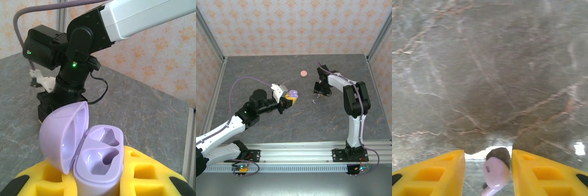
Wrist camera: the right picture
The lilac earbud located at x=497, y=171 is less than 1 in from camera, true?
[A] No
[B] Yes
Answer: A
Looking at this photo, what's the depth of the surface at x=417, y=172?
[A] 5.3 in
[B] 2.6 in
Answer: B
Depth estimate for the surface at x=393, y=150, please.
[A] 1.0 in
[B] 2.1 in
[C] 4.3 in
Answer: C
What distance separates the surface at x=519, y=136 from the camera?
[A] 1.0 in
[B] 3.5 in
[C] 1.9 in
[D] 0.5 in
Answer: B
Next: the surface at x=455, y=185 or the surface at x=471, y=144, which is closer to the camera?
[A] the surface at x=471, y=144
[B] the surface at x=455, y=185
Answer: B
